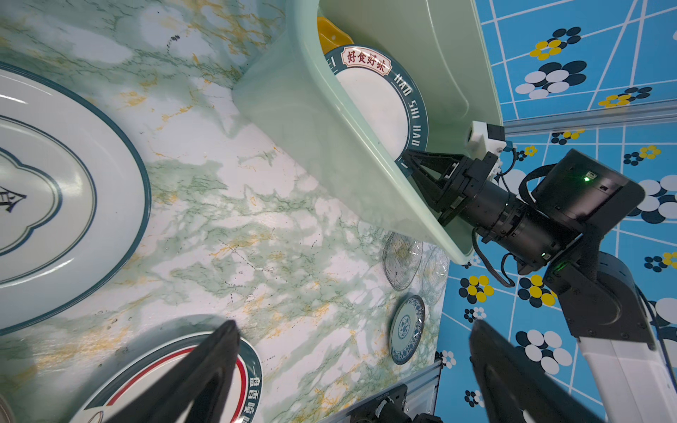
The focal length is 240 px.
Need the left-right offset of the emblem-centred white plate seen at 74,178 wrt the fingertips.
23cm to the left, approximately.
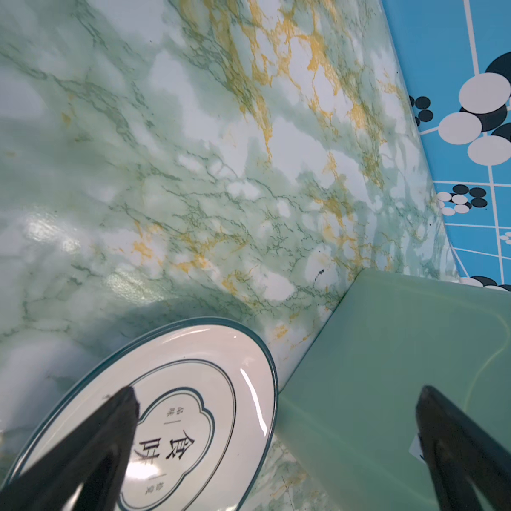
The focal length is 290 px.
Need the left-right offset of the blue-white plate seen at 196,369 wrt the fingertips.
6cm to the left, approximately.
